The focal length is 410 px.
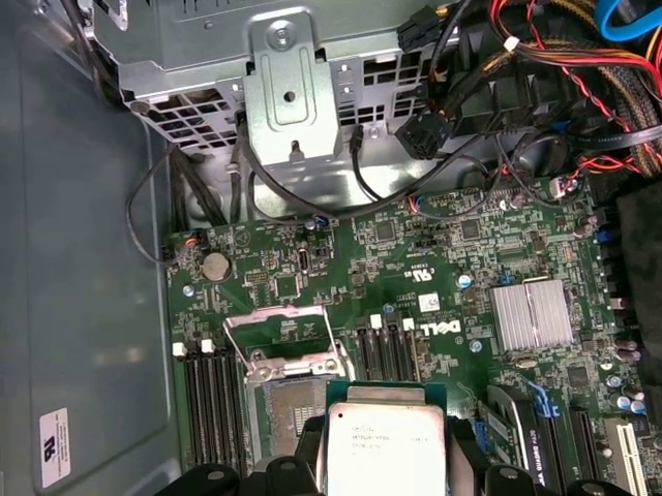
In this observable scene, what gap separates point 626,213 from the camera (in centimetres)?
24.4

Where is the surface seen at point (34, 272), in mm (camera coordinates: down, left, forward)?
(7, 135, 185)

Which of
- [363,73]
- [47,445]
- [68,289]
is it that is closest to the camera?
[47,445]

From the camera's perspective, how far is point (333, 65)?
22.6cm

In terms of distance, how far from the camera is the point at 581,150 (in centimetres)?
25.5

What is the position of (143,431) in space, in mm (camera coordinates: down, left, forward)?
(108, 114, 249)

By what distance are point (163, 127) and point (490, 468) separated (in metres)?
0.266

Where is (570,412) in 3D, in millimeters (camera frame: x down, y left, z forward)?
(102, -156, 262)

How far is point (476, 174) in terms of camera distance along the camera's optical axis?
0.971 feet

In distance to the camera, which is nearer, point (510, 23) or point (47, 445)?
point (47, 445)

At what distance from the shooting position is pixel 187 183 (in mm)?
325

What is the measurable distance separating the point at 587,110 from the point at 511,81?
0.054 metres

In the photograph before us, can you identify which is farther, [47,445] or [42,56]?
[42,56]

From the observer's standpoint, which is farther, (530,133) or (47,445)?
(530,133)

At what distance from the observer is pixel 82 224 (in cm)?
22.3

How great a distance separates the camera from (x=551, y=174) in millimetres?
284

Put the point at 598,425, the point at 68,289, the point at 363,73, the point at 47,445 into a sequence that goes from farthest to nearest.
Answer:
the point at 598,425 → the point at 363,73 → the point at 68,289 → the point at 47,445

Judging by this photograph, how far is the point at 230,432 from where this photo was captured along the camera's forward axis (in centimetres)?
28.2

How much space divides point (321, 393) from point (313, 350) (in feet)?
0.094

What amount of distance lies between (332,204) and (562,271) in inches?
6.55

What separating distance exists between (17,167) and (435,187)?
24.7 cm

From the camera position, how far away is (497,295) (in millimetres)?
270

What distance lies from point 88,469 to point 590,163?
0.326 metres
